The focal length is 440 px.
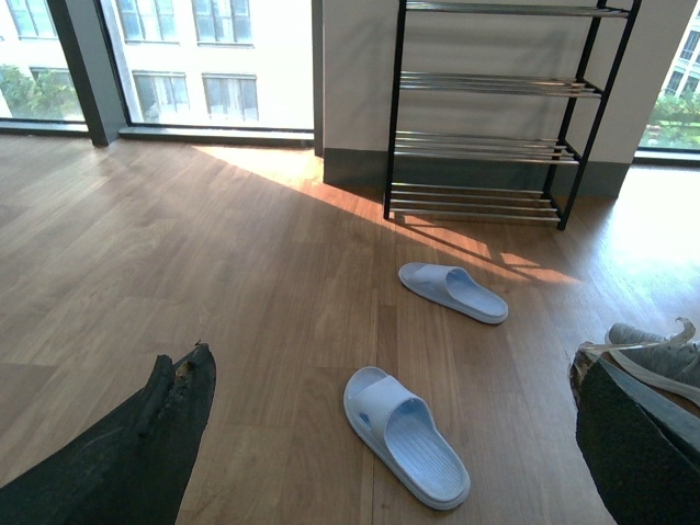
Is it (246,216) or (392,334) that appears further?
(246,216)

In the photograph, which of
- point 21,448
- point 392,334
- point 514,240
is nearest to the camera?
point 21,448

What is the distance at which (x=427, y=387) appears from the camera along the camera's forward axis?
73.7 centimetres

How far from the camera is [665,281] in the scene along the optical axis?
1.00 m

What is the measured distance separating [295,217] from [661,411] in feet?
3.90

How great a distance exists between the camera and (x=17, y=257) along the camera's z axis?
1.05 metres

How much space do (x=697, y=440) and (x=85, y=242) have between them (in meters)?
1.28

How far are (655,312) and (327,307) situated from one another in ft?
2.25

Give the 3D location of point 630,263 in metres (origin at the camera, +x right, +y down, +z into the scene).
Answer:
(0.685, 0.003, 1.062)

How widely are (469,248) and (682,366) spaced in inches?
19.58

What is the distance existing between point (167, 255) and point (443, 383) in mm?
721

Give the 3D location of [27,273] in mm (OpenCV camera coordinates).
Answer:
(-740, 25, 995)

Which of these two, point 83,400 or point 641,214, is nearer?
point 83,400

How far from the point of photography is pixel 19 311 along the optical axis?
884 mm

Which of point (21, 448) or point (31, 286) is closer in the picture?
point (21, 448)

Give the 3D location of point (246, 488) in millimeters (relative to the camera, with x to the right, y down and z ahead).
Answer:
(-140, 305, 584)

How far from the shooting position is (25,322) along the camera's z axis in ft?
2.81

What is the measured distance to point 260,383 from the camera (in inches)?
29.02

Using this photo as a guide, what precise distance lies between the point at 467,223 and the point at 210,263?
2.277 ft

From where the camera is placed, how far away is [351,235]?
1153mm

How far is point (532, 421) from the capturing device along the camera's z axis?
68.8 cm

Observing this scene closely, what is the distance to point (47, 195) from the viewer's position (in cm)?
134.5

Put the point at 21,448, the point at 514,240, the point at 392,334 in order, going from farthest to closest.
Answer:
the point at 514,240 → the point at 392,334 → the point at 21,448
